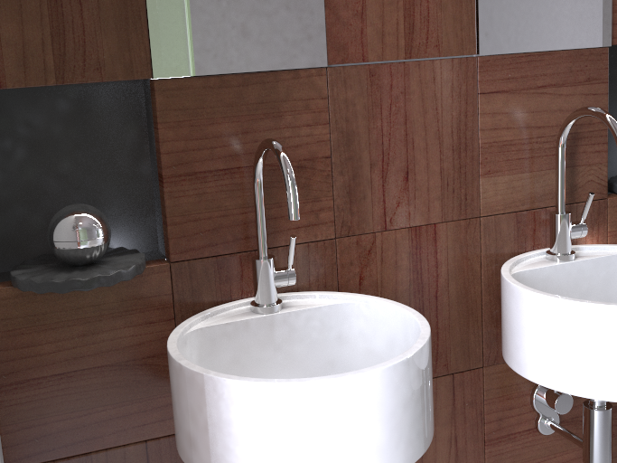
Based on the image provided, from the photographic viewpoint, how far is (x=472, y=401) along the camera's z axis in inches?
66.6

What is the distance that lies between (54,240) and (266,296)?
1.21 feet

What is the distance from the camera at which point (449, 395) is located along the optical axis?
1667mm

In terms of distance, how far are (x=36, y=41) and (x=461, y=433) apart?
1131 mm

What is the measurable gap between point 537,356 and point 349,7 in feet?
2.30

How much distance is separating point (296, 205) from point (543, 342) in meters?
0.52

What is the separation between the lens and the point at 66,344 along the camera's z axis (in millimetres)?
1353

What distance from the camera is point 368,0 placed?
4.73 ft

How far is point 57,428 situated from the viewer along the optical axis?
54.1 inches

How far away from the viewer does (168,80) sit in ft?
4.38

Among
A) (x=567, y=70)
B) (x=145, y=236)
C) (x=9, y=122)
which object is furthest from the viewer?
(x=567, y=70)

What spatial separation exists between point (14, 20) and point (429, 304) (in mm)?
927

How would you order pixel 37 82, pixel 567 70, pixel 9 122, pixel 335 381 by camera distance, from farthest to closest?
pixel 567 70 → pixel 9 122 → pixel 37 82 → pixel 335 381

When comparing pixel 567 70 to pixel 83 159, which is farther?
pixel 567 70

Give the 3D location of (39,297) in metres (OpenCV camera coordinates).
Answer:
(-0.45, 0.11, 1.32)

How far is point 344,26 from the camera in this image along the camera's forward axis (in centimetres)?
143

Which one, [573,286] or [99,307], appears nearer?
[99,307]

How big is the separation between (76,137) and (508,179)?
2.77 feet

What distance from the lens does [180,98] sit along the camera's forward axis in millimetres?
1348

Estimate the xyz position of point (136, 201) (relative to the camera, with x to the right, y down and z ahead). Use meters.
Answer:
(-0.32, -0.06, 1.47)

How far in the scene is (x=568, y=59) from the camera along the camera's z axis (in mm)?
1626

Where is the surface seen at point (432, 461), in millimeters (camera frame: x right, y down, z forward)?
(254, 473, 1681)

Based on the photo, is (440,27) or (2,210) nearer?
(2,210)
